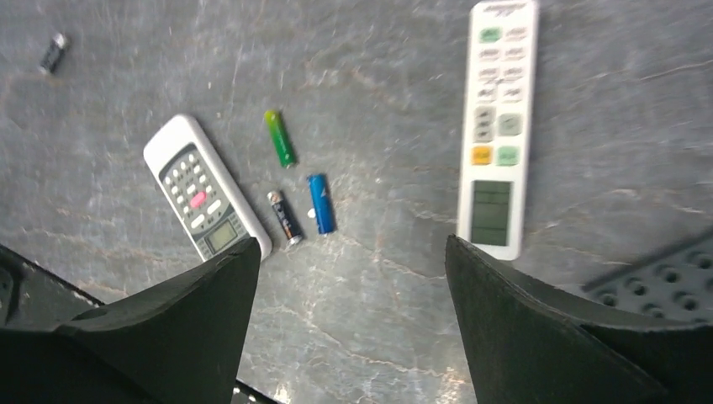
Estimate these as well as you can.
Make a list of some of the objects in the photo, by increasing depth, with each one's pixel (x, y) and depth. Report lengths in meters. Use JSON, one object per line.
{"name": "black perforated plastic part", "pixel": [676, 283], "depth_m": 0.194}
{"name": "white remote control", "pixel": [502, 50], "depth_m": 0.207}
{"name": "blue battery", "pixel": [321, 201], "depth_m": 0.256}
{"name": "green battery", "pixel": [284, 150], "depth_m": 0.264}
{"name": "black battery", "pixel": [290, 225], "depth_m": 0.264}
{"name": "white remote control", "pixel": [190, 172], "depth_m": 0.279}
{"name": "black battery", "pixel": [60, 43], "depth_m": 0.334}

